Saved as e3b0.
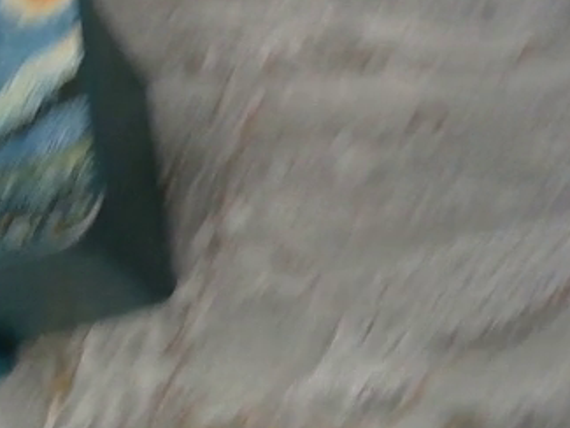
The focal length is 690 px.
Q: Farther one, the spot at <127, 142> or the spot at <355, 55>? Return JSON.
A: {"result": "spot at <355, 55>"}
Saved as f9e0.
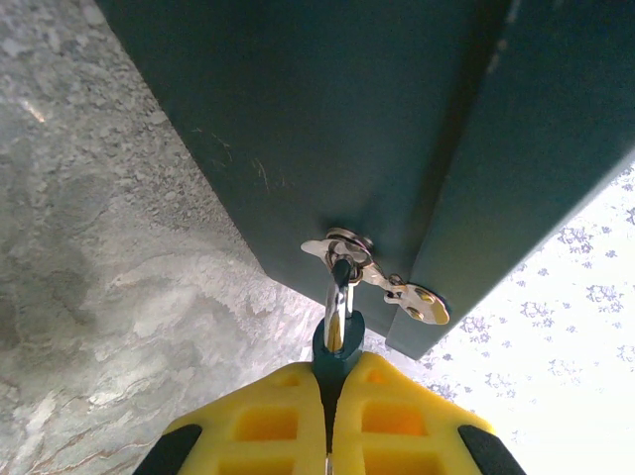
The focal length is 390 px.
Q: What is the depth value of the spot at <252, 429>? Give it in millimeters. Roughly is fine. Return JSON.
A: {"result_mm": 71}
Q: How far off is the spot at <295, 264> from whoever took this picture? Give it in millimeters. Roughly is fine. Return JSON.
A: {"result_mm": 129}
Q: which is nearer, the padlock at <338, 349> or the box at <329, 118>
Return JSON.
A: {"result": "box"}
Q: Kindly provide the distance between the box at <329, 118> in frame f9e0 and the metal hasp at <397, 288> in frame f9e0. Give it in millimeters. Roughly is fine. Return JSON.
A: {"result_mm": 47}
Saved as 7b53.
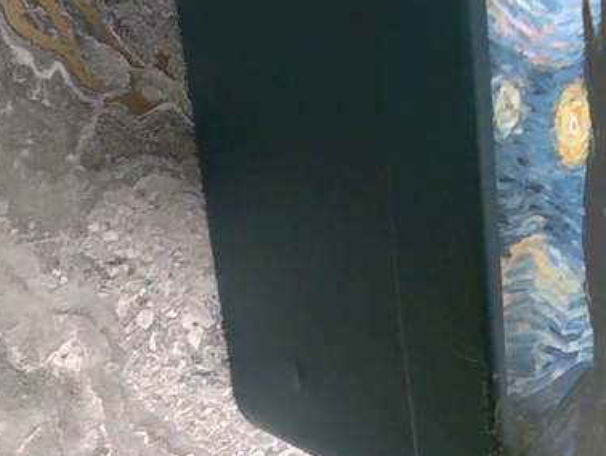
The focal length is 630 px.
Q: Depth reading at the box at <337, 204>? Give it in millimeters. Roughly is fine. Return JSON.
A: {"result_mm": 100}
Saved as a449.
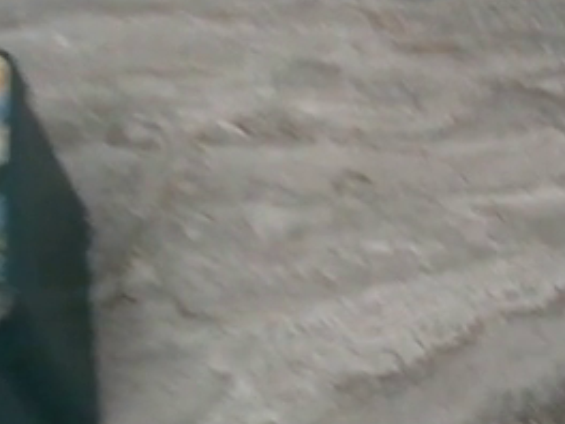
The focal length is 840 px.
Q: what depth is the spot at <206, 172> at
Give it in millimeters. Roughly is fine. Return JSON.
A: {"result_mm": 352}
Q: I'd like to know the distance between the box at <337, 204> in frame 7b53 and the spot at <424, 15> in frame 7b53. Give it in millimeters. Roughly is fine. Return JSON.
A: {"result_mm": 32}
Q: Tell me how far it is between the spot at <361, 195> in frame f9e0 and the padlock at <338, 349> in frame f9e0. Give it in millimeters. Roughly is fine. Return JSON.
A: {"result_mm": 34}
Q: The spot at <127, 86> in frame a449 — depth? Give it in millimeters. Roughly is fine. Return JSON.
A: {"result_mm": 403}
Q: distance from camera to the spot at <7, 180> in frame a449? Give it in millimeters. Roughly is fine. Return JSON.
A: {"result_mm": 253}
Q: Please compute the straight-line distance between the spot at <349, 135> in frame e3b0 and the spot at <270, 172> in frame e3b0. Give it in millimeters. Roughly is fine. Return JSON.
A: {"result_mm": 36}
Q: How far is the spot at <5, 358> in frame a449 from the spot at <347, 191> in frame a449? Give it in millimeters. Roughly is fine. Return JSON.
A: {"result_mm": 149}
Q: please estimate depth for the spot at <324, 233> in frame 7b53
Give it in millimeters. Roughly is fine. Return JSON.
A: {"result_mm": 104}
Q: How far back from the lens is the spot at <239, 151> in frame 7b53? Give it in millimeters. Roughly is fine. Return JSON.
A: {"result_mm": 122}
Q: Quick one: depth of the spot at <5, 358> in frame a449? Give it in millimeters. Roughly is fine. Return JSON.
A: {"result_mm": 225}
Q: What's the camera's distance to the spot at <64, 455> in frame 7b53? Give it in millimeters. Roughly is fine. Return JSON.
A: {"result_mm": 121}
